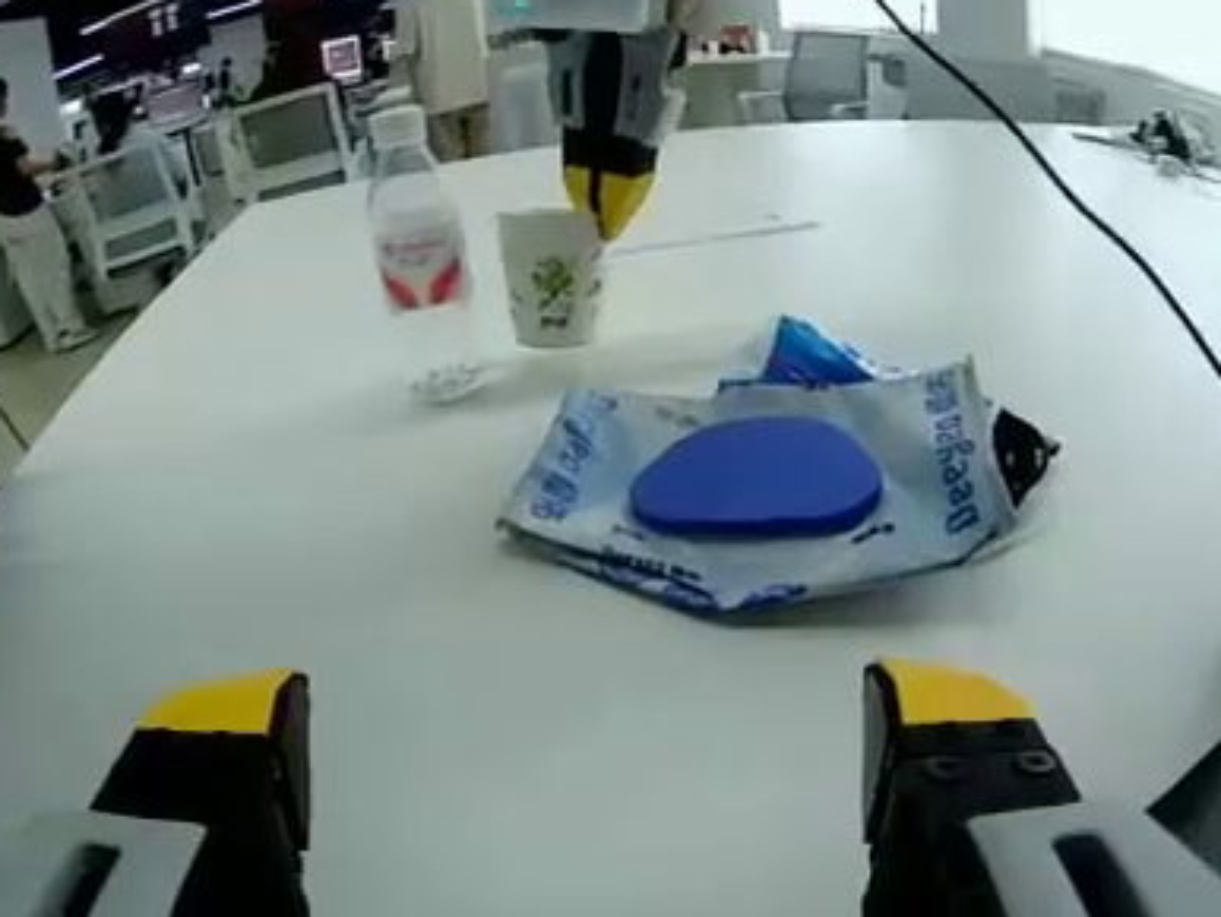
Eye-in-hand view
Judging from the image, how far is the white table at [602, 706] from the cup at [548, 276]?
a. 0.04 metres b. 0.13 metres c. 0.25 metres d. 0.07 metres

c.

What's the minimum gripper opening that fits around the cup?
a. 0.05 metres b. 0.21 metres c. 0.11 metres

a.

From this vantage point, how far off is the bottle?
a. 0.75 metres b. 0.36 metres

b.

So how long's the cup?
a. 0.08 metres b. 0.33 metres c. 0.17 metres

a.

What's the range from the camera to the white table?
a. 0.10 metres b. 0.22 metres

b.

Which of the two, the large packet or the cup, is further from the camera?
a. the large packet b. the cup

b.

